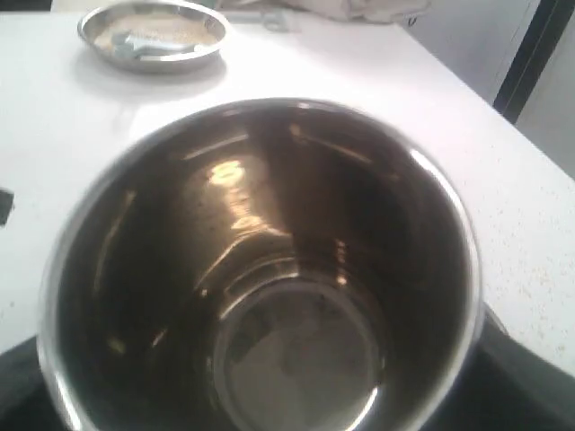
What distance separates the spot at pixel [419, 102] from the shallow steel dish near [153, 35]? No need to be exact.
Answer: Around 17 in.
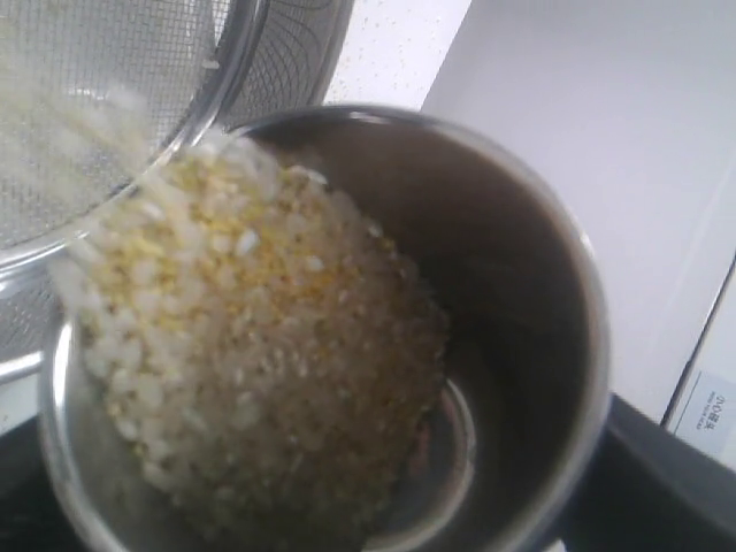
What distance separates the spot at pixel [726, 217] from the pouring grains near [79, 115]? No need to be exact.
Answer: Around 36 in.
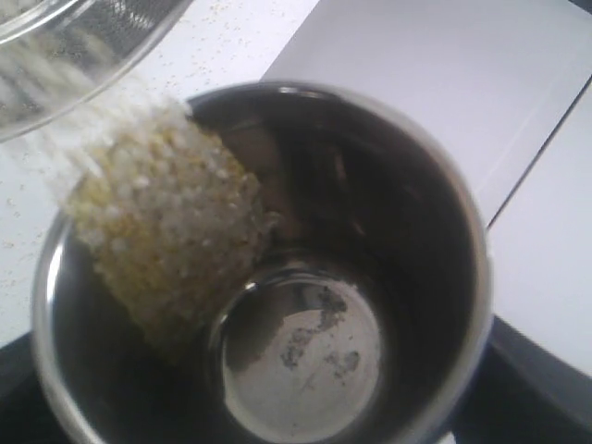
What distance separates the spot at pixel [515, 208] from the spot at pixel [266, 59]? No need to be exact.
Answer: Around 26 in.
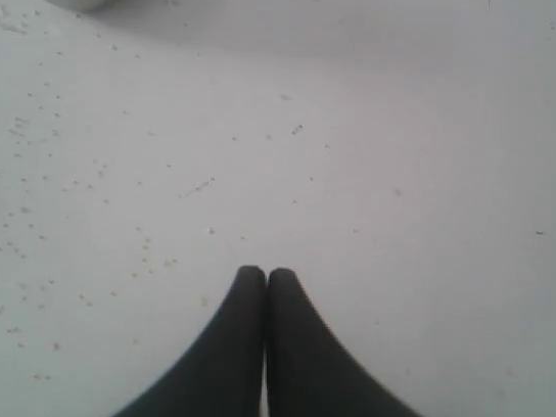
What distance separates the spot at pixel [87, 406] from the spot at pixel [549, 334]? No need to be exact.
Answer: Around 9 in.
